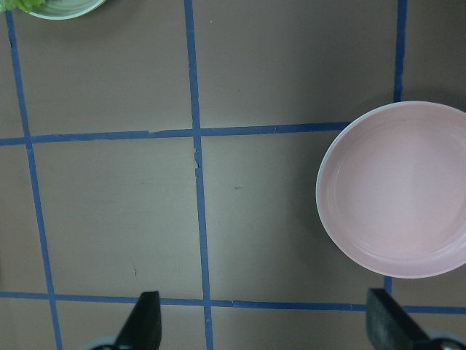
approach-axis distance from the gripper tips to the pale pink plate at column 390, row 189 - 25cm
tool-frame planar gripper move to the pale pink plate - right by 18cm, up by 1cm
